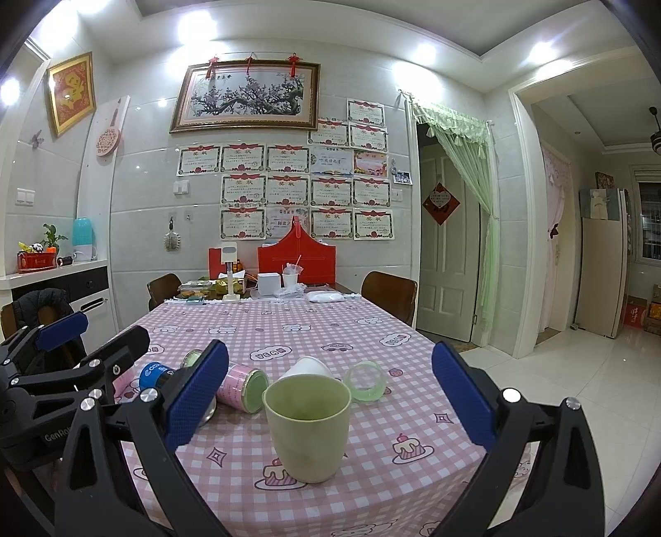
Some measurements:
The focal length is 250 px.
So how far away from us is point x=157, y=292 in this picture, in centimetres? 91.5 cm.
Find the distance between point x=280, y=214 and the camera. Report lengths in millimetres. It's roughly 1475 mm from the lens.
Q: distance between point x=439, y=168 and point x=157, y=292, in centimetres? Estimated: 252.2 cm.
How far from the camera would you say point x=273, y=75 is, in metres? Maybe 1.321 m.
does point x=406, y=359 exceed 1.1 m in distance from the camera Nope.
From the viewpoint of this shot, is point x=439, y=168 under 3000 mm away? Yep.
